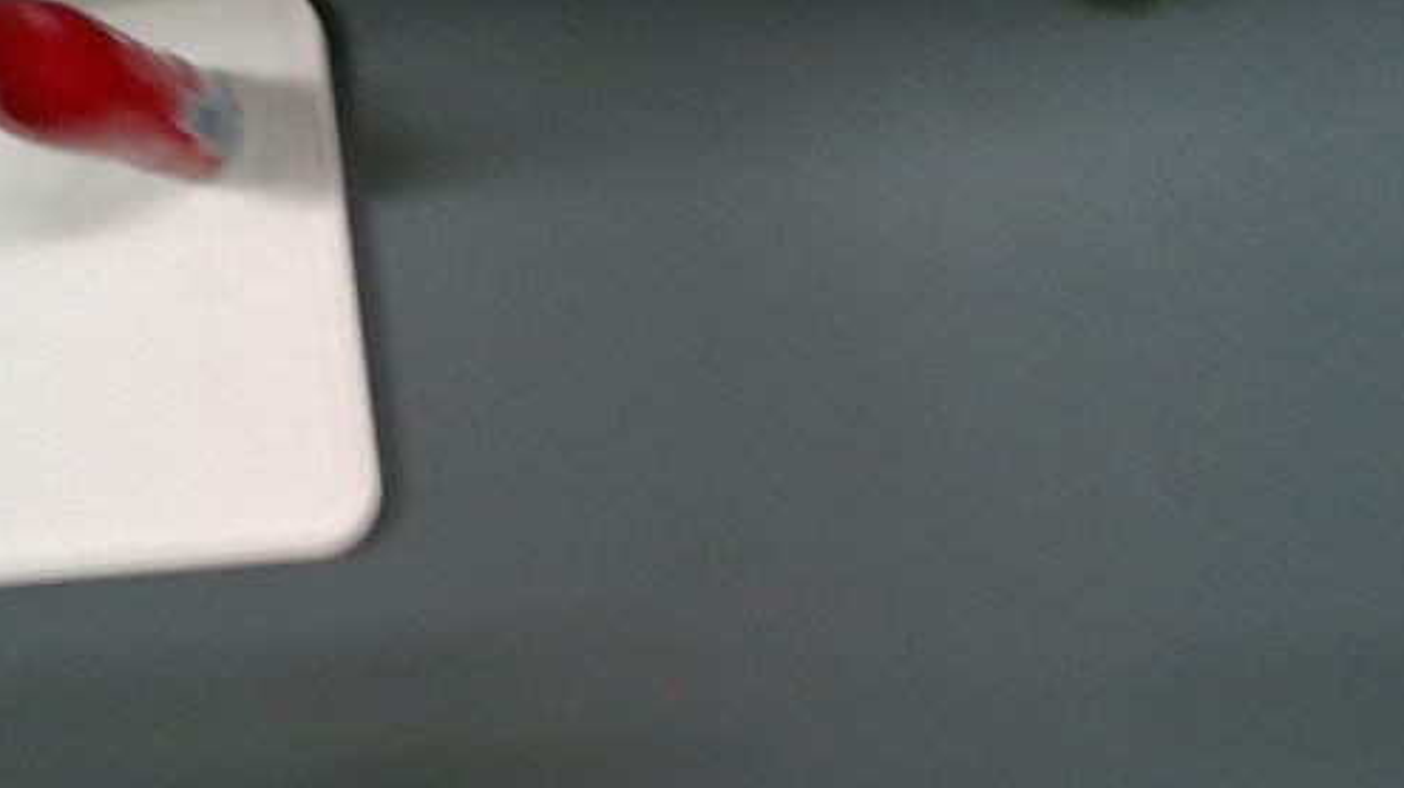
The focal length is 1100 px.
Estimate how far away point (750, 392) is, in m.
0.506
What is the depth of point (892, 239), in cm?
49.5
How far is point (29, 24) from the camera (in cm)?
37.6
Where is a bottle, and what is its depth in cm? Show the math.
Pixel: (38, 66)
Opposite edges: (3, 125), (60, 4)
Size in the image = sqrt((60 - 3)^2 + (125 - 4)^2) = 134 px
True size: about 4.8 cm
Depth = focal length * true size / size in the image = 1100 * 4.8 / 134 = 39.4 cm
